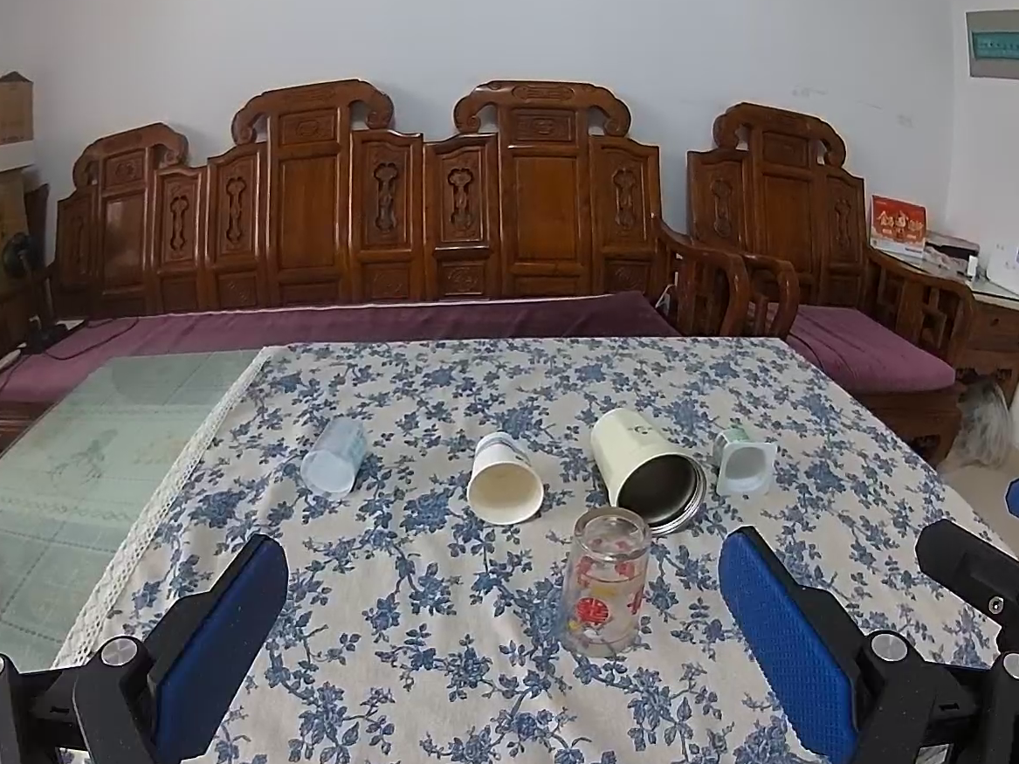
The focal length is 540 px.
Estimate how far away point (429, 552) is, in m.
0.475
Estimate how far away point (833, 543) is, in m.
0.462
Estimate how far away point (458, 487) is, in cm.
56.7
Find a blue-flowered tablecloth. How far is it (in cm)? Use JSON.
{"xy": [418, 664], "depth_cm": 35.9}
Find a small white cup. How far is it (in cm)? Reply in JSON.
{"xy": [743, 463], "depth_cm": 53.8}
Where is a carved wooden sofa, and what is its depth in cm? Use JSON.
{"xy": [418, 226], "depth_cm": 151.7}
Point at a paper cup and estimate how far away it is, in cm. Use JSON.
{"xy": [504, 479], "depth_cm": 50.1}
